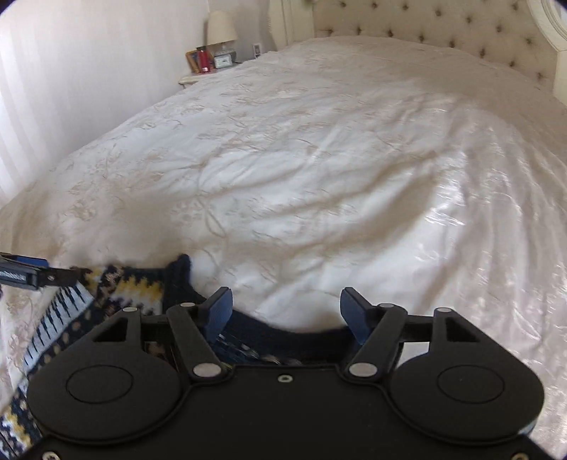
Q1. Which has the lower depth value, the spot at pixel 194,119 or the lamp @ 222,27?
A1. The spot at pixel 194,119 is nearer the lens.

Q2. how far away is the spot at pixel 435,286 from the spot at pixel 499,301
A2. Straight line: 0.068 m.

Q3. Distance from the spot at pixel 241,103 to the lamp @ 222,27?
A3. Roughly 1.235 m in a straight line.

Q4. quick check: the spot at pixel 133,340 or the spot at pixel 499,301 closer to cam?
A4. The spot at pixel 133,340 is closer.

